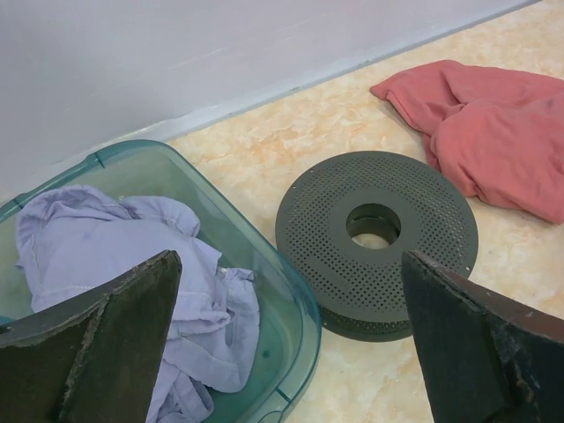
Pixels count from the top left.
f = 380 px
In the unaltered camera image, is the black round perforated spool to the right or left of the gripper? right
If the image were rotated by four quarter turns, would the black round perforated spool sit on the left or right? right
